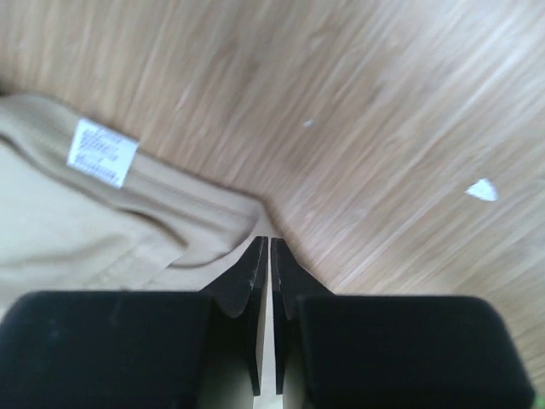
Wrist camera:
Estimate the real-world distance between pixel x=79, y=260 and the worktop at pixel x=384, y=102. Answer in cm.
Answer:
Approximately 22.0 cm.
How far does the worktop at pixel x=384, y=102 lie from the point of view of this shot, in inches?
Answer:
Approximately 5.8 in.
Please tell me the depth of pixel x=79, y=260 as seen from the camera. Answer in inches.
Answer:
Approximately 9.1 in.
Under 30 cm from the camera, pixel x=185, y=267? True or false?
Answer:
True.
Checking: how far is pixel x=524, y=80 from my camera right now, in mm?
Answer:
Approximately 132 mm.
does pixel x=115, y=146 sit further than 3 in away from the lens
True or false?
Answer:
True.
